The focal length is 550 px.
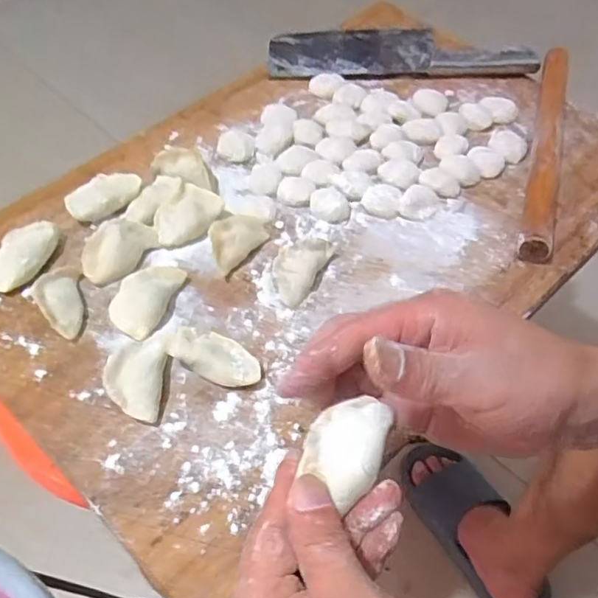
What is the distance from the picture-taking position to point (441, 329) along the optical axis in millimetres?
248

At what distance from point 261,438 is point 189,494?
0.06 meters

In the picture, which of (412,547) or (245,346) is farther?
(412,547)

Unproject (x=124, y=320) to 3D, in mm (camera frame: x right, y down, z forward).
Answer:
(-127, 18, 422)

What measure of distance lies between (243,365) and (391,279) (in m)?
0.14

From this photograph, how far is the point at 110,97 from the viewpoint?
1.90 metres

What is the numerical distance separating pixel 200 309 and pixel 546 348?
0.910 ft

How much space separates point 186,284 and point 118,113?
1.64 meters

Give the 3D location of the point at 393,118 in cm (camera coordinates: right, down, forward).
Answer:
(9.5, -17.3, 56.8)

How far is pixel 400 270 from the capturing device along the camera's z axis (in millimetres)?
460

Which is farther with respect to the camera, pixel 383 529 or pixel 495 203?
pixel 495 203

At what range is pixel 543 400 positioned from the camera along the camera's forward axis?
230 mm

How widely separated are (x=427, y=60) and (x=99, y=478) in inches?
20.48

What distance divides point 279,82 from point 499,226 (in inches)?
11.33

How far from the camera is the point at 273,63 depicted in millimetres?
638

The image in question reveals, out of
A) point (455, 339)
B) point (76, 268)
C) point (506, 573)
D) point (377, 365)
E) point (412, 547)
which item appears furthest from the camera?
point (412, 547)

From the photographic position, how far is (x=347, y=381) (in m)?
0.26

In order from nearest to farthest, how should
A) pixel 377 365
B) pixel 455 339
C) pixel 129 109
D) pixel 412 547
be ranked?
pixel 377 365, pixel 455 339, pixel 412 547, pixel 129 109

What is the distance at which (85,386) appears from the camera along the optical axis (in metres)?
0.41

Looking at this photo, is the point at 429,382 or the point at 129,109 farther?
the point at 129,109

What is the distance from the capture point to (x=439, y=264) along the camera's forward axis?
18.24 inches

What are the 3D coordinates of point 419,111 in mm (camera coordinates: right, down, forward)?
(123, -183, 576)

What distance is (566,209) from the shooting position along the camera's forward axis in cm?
49.3
